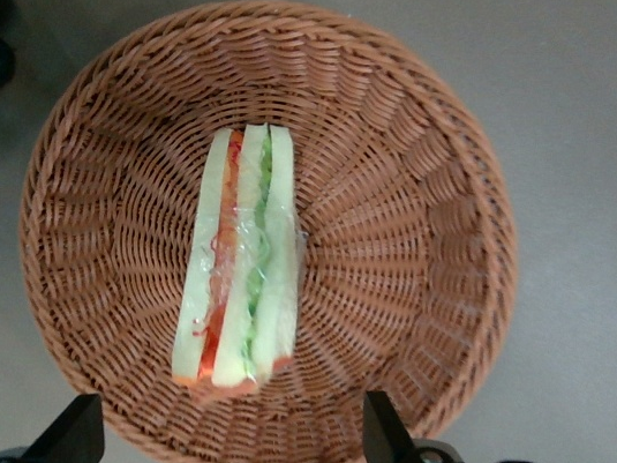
Please estimate how far point (x=95, y=342) lies from point (x=202, y=385). (in cm)
Point (x=202, y=385) lies at a distance from point (x=95, y=342) of about 14.1 cm.

Point (x=182, y=237) is how far from the camera? (in cm)
The z-distance from the camera to point (x=182, y=237) is 30.0 cm.

Looking at this photo, what's the depth of point (x=57, y=176)? (in cm)
The range from the camera to point (x=57, y=176) is 26.5 cm.

Quick one: depth of point (x=87, y=307)? (in cm)
Point (x=87, y=307) appears at a camera distance of 29.7 cm.

What is the distance between the camera and point (x=95, y=342)? (in cm)
Along the camera's viewing axis, point (x=95, y=342) is 29.6 cm out.

Do you think point (x=202, y=385) or point (x=10, y=274) is closer to the camera?
Point (x=202, y=385) and point (x=10, y=274) differ in depth, and the closer of them is point (x=202, y=385).

